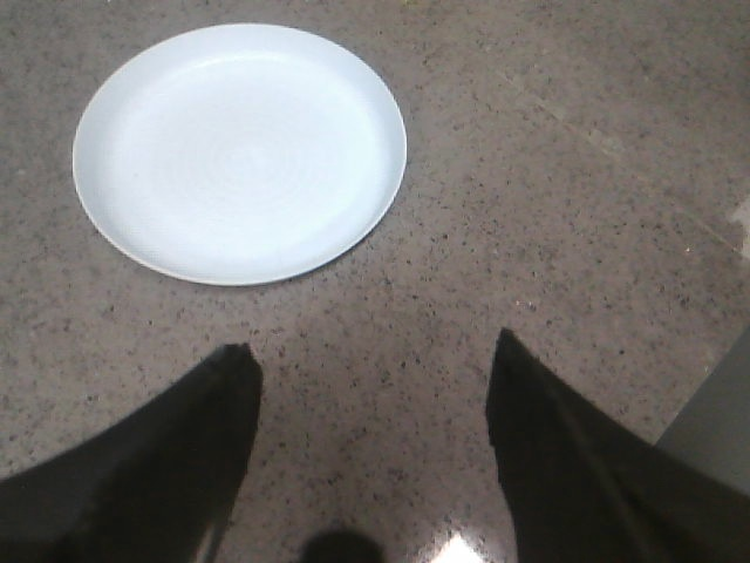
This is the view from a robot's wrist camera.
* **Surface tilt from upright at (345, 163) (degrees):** 88°
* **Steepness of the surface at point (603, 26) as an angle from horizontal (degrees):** 0°
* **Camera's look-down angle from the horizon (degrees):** 65°
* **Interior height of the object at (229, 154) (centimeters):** 1.6 cm
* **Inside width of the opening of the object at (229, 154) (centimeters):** 17.4 cm
